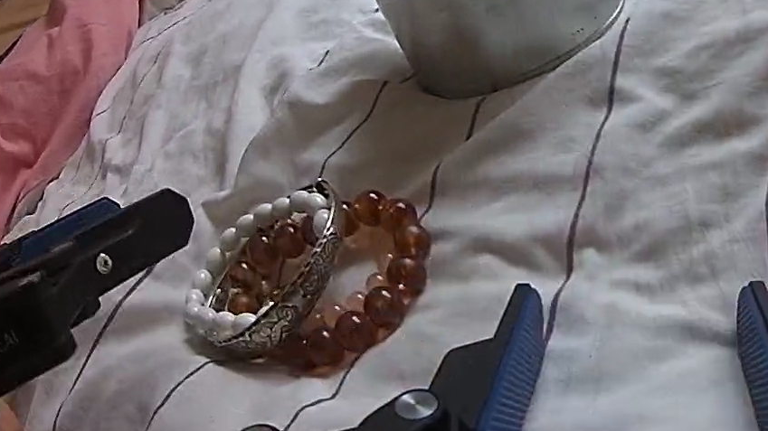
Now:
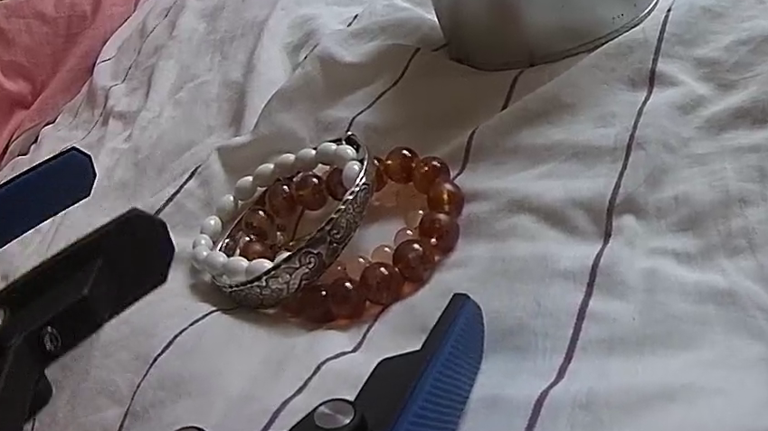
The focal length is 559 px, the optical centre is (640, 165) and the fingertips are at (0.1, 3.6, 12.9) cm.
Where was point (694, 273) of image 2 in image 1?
[654, 305]
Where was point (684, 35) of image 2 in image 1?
[643, 46]
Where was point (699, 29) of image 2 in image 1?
[660, 37]
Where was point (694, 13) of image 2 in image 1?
[654, 20]
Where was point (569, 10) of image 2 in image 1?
[527, 30]
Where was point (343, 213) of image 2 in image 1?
[313, 264]
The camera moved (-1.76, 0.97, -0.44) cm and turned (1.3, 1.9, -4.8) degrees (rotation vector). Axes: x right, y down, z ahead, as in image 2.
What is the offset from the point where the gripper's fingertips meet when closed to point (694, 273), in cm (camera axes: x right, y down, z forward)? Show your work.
Same point in image 1: (654, 305)
Lens distortion: small
With the camera's turn undone = (654, 305) rotated by (-1.3, -1.9, 4.8) degrees = (623, 318)
Parallax in x = 623 − 694 = -71 px
Pixels from centre = 623 − 640 = -17 px
Depth = (focal length × move right − pixels from centre × move ahead) / parallax = (559 × (-1.76) − (-17) × (-0.44)) / (-71) = (-983.84 − 7.48) / (-71) = -991.32 / (-71) = 14.0 cm
Right of the camera = (x − centre x) × depth / focal length = (694 − 640) × 14.0 / 559 = 1.4 cm
Down from the camera = (y − centre y) × depth / focal length = (273 − 165) × 14.0 / 559 = 2.7 cm
Offset = (right, down, depth) − fingertips = (1.4, 2.7, 14.0) − (0.1, 3.6, 12.9) = (1.3, -0.9, 1.1) cm
Between the fingers? maybe
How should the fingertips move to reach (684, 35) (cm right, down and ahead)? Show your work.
Same point in image 1: (643, 46)
Lens distortion: small
With the camera's turn undone = (643, 46) rotated by (-1.3, -1.9, 4.8) degrees = (634, 59)
Parallax in x = 634 − 684 = -50 px
Pixels from centre = 634 − 640 = -6 px
Depth = (focal length × move right − pixels from centre × move ahead) / parallax = (559 × (-1.76) − (-6) × (-0.44)) / (-50) = (-983.84 − 2.64) / (-50) = -986.48 / (-50) = 19.7 cm
Right of the camera = (x − centre x) × depth / focal length = (684 − 640) × 19.7 / 559 = 1.6 cm
Down from the camera = (y − centre y) × depth / focal length = (35 − 165) × 19.7 / 559 = -4.6 cm
Offset = (right, down, depth) − fingertips = (1.6, -4.6, 19.7) − (0.1, 3.6, 12.9) = (1.5, -8.2, 6.8) cm
Between the fingers? no
